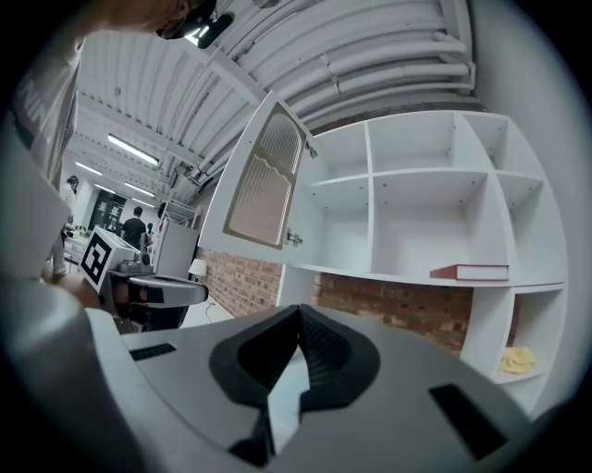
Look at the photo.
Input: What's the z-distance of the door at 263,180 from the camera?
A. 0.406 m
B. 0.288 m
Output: A. 0.406 m
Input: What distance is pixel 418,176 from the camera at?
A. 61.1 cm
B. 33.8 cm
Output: B. 33.8 cm
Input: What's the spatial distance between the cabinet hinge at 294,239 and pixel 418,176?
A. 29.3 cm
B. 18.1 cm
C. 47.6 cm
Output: C. 47.6 cm
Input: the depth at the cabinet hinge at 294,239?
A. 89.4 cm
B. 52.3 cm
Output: B. 52.3 cm
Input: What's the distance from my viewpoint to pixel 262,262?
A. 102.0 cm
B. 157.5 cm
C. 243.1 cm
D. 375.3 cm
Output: A. 102.0 cm
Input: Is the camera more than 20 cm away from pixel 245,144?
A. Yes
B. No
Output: A. Yes
